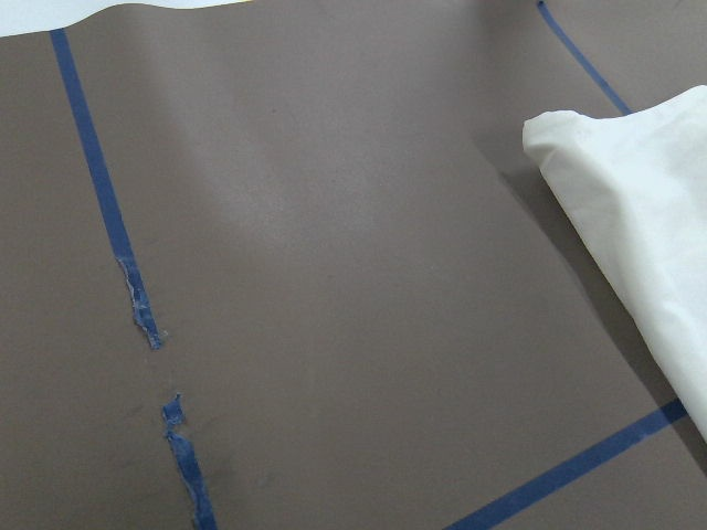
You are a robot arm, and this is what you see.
the point at (531, 173) depth from viewpoint: 37 centimeters
straight-line distance the point at (369, 447) to the point at (190, 91): 26 centimeters
the point at (599, 431) z-depth: 29 centimeters
the point at (645, 44) range from camera: 47 centimeters
the point at (180, 377) to the point at (645, 44) dist: 49 centimeters
